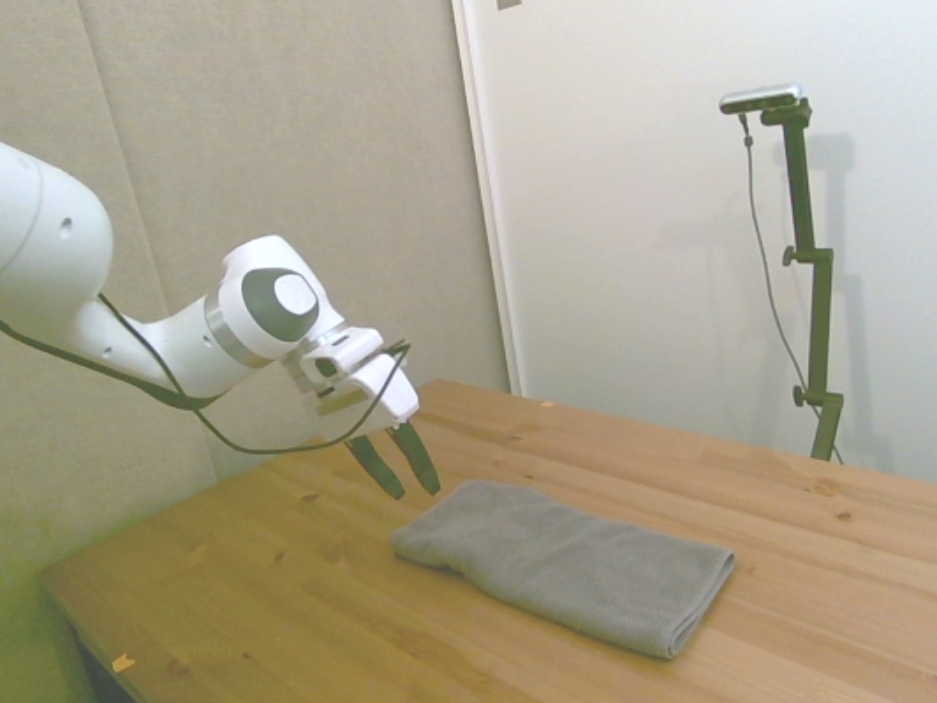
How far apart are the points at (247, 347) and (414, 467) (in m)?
0.23
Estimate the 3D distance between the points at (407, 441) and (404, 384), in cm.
7.3
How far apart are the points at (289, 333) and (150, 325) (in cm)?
14.4
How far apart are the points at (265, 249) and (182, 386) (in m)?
0.17
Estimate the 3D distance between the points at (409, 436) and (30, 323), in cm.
37.8
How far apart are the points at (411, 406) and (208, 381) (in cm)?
20.3
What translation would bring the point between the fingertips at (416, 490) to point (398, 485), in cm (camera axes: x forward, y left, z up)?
3.1, 2.8, -0.2
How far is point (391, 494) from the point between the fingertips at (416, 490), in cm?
4.2
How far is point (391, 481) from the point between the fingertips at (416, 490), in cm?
4.4
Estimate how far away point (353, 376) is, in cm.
74.5
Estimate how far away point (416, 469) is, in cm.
79.3
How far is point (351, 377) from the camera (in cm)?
74.8
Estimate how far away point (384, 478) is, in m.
0.87
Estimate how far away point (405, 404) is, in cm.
75.4
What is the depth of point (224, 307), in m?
0.67
